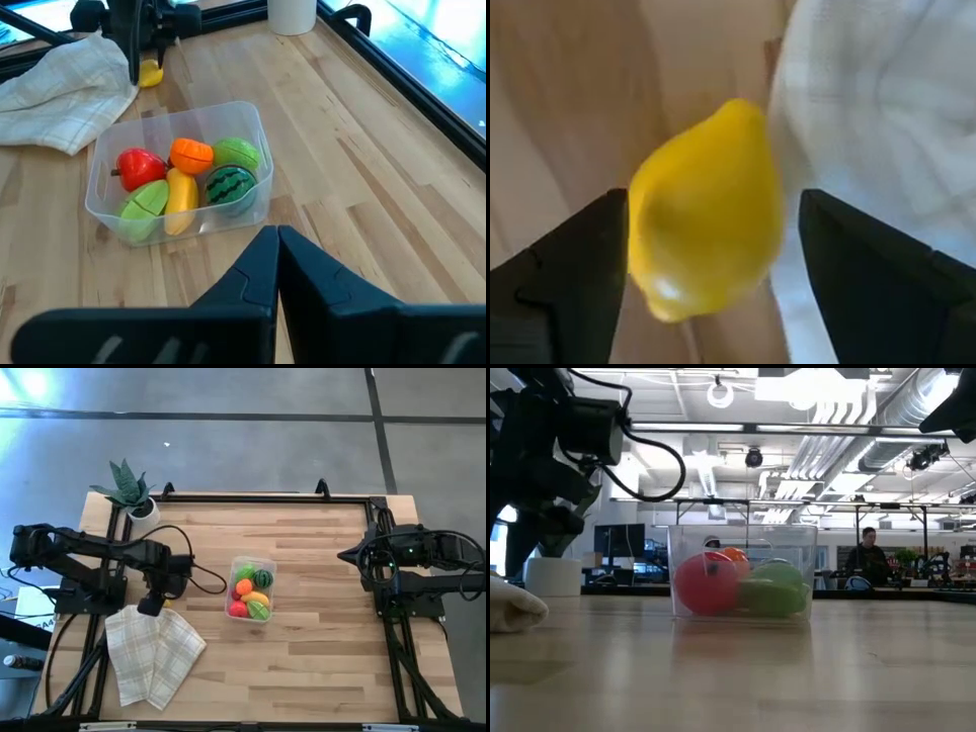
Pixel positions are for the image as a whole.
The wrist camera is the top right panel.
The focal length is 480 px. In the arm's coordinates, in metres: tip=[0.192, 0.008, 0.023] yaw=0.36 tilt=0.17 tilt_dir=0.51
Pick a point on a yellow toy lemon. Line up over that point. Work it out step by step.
Yellow toy lemon: pixel (707, 215)
Where the gripper would land: (715, 196)
Gap right in the picture ~ -0.003 m
Gap up in the picture ~ -0.004 m
Picture right, in the arm's axes = (cos(yaw), sin(yaw)) = (cos(0.36), sin(0.36)) = (0.936, 0.352)
Picture up, in the arm's axes = (-sin(yaw), cos(yaw)) = (-0.352, 0.936)
Move = gap right * picture right + gap up * picture up = -0.003 * (0.936, 0.352) + (-0.004) * (-0.352, 0.936) = (-0.001, -0.005) m
New position = tip + move = (0.192, 0.008) + (-0.001, -0.005) = (0.191, 0.003) m
Distance to move = sqrt((-0.001)**2 + (-0.005)**2) = 0.005 m
Already lined up (within 0.02 m)? 0.005 < 0.02, so yes
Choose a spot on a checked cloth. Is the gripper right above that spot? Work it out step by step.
Checked cloth: pixel (970, 83)
Where the gripper would land: (715, 196)
Gap right in the picture ~ 0.078 m
Gap up in the picture ~ 0.023 m
Picture right, in the arm's axes = (cos(yaw), sin(yaw)) = (cos(0.36), sin(0.36)) = (0.936, 0.352)
Picture up, in the arm's axes = (-sin(yaw), cos(yaw)) = (-0.352, 0.936)
Move = gap right * picture right + gap up * picture up = 0.078 * (0.936, 0.352) + 0.023 * (-0.352, 0.936) = (0.065, 0.049) m
New position = tip + move = (0.192, 0.008) + (0.065, 0.049) = (0.257, 0.057) m
Distance to move = sqrt(0.065**2 + 0.049**2) = 0.081 m
Lined up (within 0.02 m)? 0.081 >= 0.02, so no
